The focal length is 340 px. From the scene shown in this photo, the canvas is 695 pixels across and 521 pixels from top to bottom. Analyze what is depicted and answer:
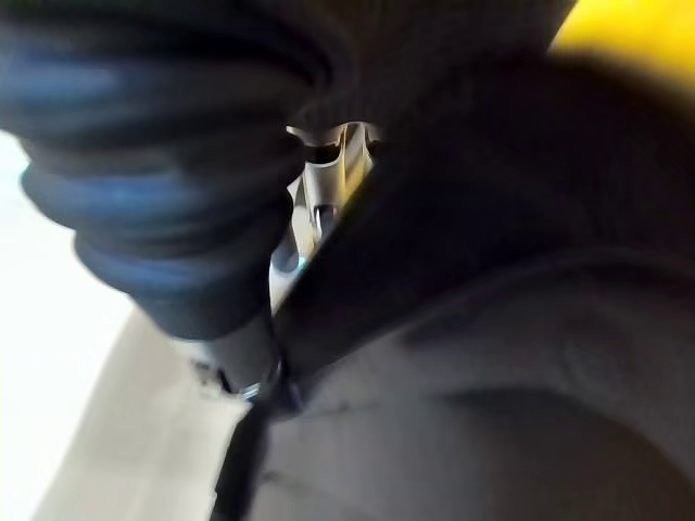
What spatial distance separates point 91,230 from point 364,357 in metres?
0.097

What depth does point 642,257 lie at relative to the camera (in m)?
0.126

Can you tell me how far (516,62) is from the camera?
123mm

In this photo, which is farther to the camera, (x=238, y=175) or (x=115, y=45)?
(x=238, y=175)

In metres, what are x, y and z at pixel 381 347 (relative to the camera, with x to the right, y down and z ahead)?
(0.020, 0.027, 0.132)

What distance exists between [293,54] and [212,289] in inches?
2.27

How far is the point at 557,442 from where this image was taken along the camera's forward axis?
103 millimetres

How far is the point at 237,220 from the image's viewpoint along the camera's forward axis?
0.268 feet

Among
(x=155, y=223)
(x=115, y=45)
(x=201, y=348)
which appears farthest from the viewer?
(x=201, y=348)

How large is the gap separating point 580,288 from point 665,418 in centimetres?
4.7

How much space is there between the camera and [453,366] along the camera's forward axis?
123mm

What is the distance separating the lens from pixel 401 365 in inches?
5.04

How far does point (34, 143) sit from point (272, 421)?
0.401 ft

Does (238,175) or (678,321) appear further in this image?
(678,321)

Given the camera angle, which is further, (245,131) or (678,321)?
(678,321)

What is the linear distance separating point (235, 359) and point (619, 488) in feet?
0.383

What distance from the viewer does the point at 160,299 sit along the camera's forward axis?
8.9cm

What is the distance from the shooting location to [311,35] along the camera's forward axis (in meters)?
0.066

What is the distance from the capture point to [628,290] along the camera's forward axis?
0.396 ft

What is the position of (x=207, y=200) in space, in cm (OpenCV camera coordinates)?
(-2.6, -1.7, 7.4)

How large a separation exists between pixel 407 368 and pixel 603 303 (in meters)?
0.072

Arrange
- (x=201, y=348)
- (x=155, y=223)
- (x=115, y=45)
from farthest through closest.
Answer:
(x=201, y=348) > (x=155, y=223) > (x=115, y=45)

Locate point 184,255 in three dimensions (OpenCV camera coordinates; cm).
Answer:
(-3.5, -0.5, 8.3)
